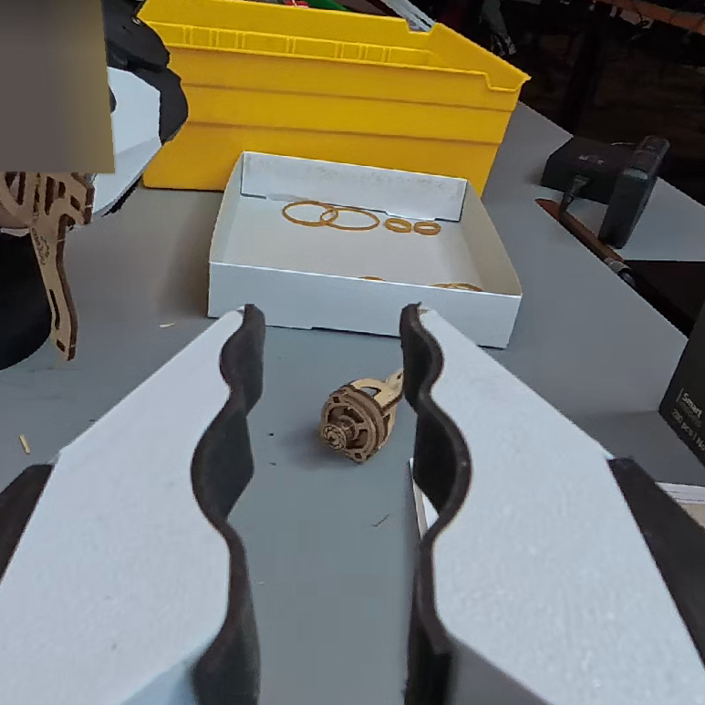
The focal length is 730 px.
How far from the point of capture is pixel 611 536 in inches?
3.25

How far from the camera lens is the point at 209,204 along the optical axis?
1.744 ft

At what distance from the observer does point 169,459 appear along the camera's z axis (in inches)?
3.69

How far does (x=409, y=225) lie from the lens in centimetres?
54.6

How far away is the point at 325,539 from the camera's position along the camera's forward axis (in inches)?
10.90

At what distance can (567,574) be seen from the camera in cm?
7.8

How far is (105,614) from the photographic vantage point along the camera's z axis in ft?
0.240

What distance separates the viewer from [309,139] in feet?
1.770

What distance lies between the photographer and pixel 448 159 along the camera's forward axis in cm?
57.4
